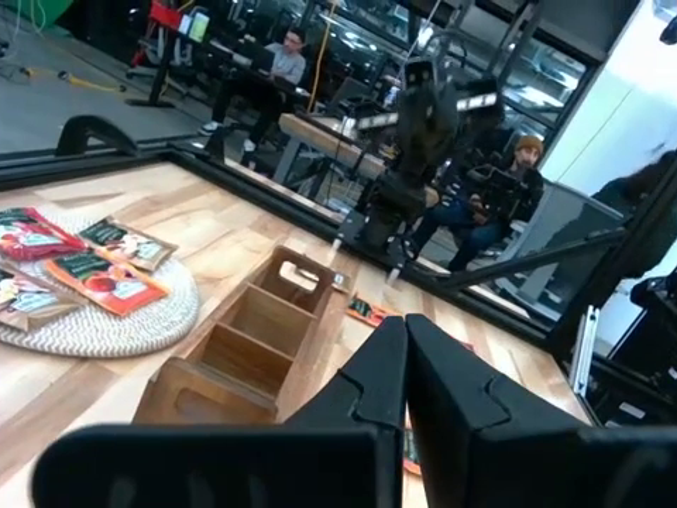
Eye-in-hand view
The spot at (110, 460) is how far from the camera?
It's 36mm away.
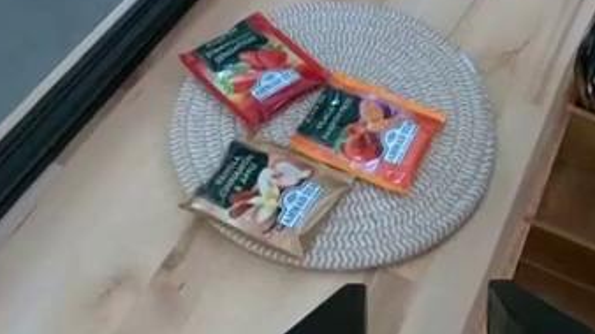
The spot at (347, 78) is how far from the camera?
It's 370mm away.
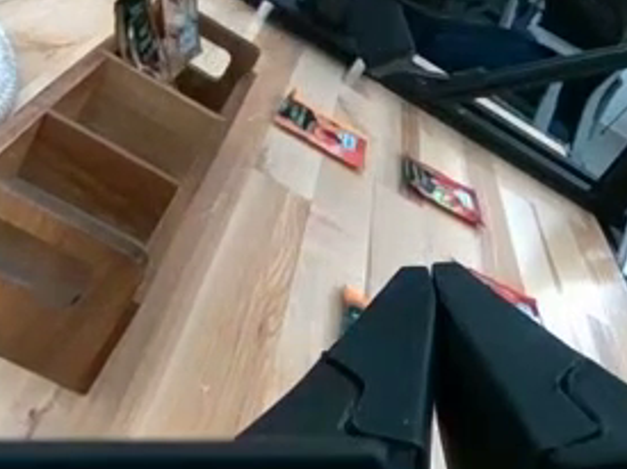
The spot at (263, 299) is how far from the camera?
It's 377mm away.
